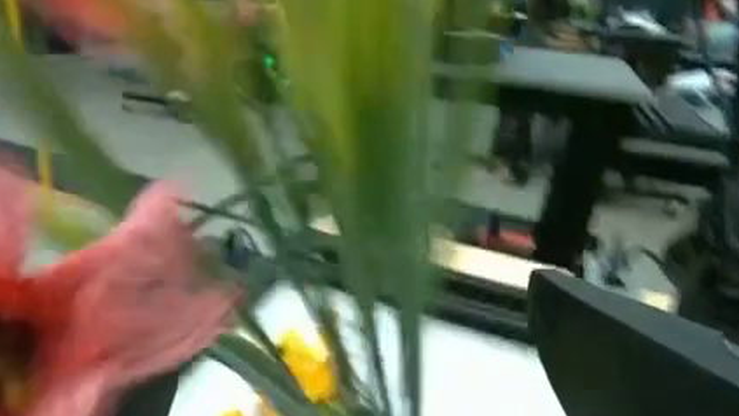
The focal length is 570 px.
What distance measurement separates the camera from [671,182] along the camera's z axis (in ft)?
3.58

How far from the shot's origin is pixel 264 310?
499 millimetres

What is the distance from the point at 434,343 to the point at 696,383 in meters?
0.43

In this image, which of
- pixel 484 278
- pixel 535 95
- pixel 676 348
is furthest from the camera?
pixel 535 95

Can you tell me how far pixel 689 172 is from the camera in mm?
1071

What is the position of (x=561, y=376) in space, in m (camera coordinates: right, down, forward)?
(0.032, 0.029, 0.100)

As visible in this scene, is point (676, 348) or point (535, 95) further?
point (535, 95)

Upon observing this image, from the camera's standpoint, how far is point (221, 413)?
0.38 m

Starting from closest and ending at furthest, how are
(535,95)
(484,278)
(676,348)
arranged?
(676,348) < (484,278) < (535,95)

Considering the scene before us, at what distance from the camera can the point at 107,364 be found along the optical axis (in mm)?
70

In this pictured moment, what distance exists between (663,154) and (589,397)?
110.8 cm

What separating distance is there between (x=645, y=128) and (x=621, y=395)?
109.6 cm

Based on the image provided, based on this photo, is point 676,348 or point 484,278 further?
point 484,278

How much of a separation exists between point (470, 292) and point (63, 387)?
51.8cm

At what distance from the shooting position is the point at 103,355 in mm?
70

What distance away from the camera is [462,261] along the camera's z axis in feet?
2.07

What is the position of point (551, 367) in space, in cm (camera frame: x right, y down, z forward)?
(3.2, 2.8, 10.3)

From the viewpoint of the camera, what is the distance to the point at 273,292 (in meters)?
0.52

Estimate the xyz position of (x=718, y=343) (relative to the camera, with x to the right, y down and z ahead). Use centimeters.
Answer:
(4.6, 1.8, 7.9)

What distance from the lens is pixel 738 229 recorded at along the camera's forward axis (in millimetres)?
435

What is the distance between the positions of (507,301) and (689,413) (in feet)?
1.62

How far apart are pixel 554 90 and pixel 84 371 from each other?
42.56 inches
